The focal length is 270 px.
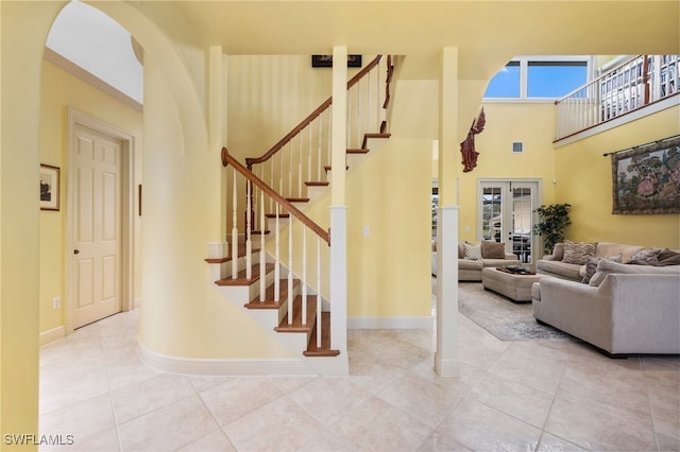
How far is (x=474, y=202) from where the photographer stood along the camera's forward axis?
691cm

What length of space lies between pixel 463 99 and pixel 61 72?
4177 millimetres

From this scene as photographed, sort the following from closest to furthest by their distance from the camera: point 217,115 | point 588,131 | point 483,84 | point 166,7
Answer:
point 166,7, point 217,115, point 483,84, point 588,131

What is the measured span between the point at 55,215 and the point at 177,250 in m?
1.75

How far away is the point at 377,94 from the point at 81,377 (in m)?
3.99

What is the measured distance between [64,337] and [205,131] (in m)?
2.72

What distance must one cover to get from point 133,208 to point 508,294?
566 centimetres

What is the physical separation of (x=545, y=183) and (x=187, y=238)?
26.5 ft

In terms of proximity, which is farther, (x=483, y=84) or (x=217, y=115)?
(x=483, y=84)

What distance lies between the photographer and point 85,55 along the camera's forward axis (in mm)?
2881

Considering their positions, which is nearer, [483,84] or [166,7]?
[166,7]

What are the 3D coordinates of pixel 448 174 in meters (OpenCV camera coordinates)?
(0.88, -0.42, 2.16)

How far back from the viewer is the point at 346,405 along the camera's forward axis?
5.83 ft

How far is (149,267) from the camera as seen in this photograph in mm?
2328

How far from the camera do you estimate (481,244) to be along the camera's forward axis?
6180 mm

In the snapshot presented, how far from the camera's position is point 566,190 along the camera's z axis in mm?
6457

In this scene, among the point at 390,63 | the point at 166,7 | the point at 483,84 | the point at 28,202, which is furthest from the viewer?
the point at 390,63

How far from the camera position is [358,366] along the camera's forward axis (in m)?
2.27

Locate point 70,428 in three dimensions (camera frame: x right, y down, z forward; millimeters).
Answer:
(-1590, 1195, 1577)

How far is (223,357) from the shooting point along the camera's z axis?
214 centimetres

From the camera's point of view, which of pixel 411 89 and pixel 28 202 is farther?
pixel 411 89

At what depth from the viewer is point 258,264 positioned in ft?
8.96

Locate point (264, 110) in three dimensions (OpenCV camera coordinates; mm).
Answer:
(-1025, -1555, 3604)
